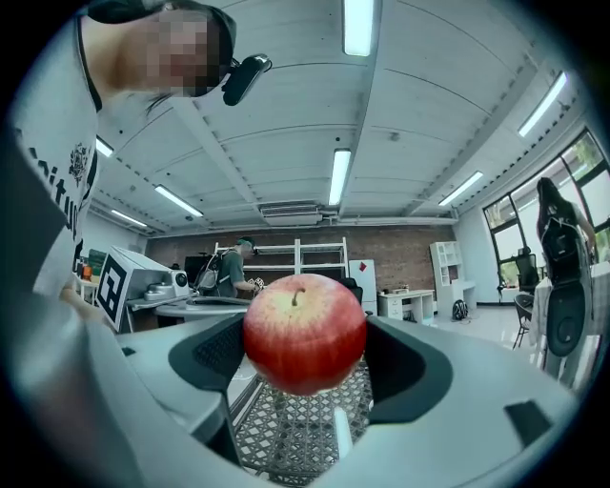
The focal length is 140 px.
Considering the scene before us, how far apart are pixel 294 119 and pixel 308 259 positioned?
248.4 centimetres

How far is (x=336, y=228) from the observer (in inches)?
128.46

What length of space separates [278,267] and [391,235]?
2645 millimetres

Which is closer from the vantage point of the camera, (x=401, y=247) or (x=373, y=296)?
(x=373, y=296)

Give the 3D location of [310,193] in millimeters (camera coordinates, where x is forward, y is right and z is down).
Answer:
(2597, 85, -891)

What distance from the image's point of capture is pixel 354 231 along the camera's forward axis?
321.9 centimetres

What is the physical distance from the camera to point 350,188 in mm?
2221

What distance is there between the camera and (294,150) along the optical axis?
5.365 ft

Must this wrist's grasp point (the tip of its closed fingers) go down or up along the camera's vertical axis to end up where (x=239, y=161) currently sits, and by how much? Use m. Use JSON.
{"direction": "up", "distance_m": 1.151}

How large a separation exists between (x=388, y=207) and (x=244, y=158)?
3.11 metres

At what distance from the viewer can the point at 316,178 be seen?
7.194 feet

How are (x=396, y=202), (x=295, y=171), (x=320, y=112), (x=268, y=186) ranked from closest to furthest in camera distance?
(x=320, y=112) < (x=295, y=171) < (x=268, y=186) < (x=396, y=202)

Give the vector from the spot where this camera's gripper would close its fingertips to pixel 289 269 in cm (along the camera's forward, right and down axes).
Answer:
(270.1, -31.7, 49.1)

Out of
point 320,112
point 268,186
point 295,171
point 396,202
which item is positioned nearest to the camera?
point 320,112

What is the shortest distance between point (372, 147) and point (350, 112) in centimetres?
58.7

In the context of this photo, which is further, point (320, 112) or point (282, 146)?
point (282, 146)

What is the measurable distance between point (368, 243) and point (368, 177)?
151.0 cm

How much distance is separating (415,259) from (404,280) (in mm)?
585

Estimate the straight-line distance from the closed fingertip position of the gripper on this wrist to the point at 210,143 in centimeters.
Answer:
197.0

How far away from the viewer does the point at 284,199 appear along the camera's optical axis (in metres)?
2.69

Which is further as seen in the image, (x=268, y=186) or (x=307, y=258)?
(x=307, y=258)

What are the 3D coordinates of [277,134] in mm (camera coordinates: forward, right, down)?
(1400, -316, -1216)

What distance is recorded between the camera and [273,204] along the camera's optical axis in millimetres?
2698

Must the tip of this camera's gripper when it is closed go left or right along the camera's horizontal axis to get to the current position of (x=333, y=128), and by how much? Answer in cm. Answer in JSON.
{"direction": "right", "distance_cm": 31.2}

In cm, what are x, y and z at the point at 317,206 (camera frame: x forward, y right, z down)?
(244.7, 21.2, -61.6)

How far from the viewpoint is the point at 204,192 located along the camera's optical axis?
2.23 m

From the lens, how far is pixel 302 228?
3.28 m
